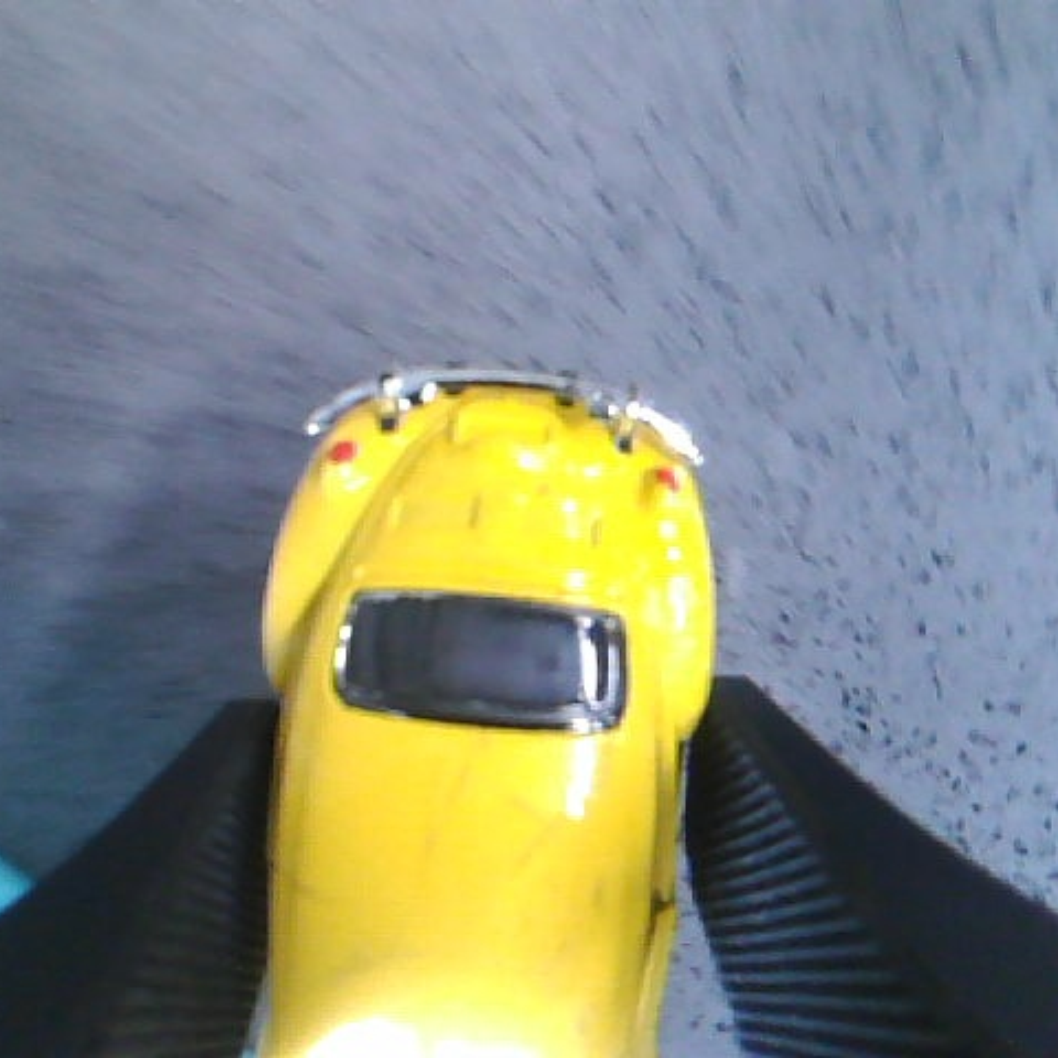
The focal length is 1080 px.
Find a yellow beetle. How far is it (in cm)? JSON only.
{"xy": [492, 589], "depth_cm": 10.0}
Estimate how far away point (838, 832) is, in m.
0.087
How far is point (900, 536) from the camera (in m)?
0.205
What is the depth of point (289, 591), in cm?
10.7
